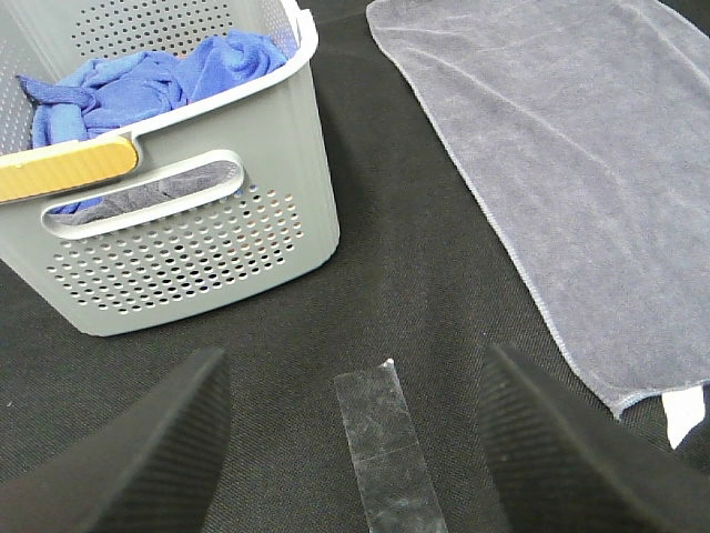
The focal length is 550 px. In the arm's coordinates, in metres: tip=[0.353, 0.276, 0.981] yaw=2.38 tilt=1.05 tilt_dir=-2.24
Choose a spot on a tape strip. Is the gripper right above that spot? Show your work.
Tape strip: pixel (384, 444)
Spot straight below the gripper: below the image
Offset right in the image: about -0.012 m
Offset up in the image: about 0.072 m
Image right, in the arm's axes = (cos(yaw), sin(yaw)) = (cos(2.38), sin(2.38)) = (-0.724, 0.690)
Image up, in the arm's axes = (-sin(yaw), cos(yaw)) = (-0.690, -0.724)
Move = offset right * image right + offset up * image up = -0.012 * (-0.724, 0.690) + 0.072 * (-0.690, -0.724) = (-0.041, -0.060) m
Goal = tip + move = (0.353, 0.276) + (-0.041, -0.060) = (0.312, 0.216) m
Distance to move = sqrt((-0.041)^2 + (-0.060)^2) = 0.073 m
Lined up (within 0.02 m)? 0.073 >= 0.02, so no
